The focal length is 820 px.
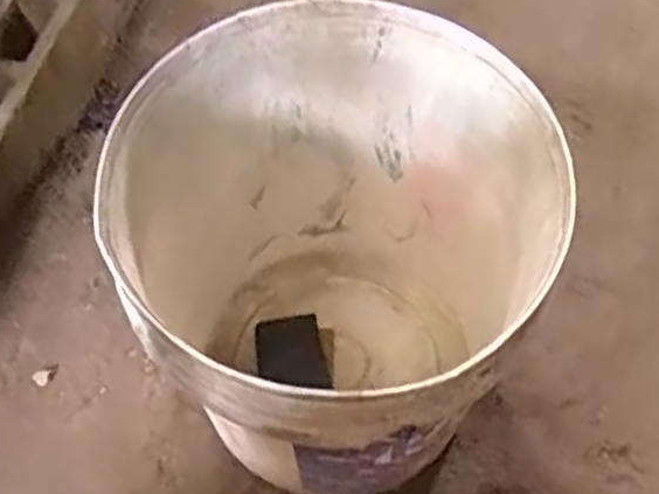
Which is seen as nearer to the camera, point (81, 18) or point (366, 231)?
point (366, 231)

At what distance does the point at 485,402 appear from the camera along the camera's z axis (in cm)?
74.7

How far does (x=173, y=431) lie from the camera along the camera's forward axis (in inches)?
29.56

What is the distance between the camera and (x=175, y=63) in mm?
559

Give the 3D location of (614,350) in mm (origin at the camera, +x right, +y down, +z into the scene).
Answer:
(269, 99, 780)

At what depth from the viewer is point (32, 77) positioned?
860 mm

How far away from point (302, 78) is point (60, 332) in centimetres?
35.7

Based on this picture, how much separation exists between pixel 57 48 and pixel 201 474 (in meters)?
0.492

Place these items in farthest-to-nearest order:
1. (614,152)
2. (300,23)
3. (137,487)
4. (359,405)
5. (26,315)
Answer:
1. (614,152)
2. (26,315)
3. (137,487)
4. (300,23)
5. (359,405)

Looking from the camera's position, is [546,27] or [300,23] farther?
[546,27]

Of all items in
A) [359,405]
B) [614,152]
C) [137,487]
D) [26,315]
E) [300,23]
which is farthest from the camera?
[614,152]

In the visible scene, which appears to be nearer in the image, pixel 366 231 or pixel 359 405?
pixel 359 405

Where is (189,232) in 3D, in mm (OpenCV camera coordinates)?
(-112, -11, 660)

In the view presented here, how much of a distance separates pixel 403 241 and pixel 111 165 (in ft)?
1.110

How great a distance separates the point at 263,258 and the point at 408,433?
0.292 metres

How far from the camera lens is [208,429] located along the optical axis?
0.748 metres

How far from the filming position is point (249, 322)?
81.6cm

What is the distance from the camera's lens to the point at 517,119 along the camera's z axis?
57.1 centimetres

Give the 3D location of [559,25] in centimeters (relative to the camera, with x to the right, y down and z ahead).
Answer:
(26.8, -25.8, 98.5)

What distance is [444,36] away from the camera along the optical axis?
57.7cm

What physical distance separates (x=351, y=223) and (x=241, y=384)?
36.5 centimetres

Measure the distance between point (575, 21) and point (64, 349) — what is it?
26.70 inches

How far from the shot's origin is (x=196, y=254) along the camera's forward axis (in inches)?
27.34
